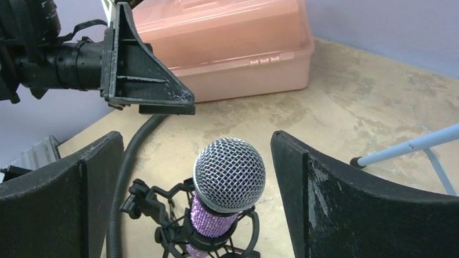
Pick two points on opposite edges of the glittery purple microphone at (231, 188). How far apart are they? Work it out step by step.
True span ≈ 4.6 cm
Opposite edges: (195, 185), (263, 191)
Span in the image = √((263 - 195)² + (191 - 185)²) = 68 px
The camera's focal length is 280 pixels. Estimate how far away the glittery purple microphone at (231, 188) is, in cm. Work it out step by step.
Distance from the camera = focal length · true span / span in the image = 280 · 4.6 / 68 = 18.9 cm
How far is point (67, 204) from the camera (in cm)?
8.7
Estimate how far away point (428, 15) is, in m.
0.523
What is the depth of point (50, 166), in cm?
9.6
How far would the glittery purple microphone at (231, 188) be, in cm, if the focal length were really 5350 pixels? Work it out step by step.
Distance from the camera = focal length · true span / span in the image = 5350 · 4.6 / 68 = 361.9 cm
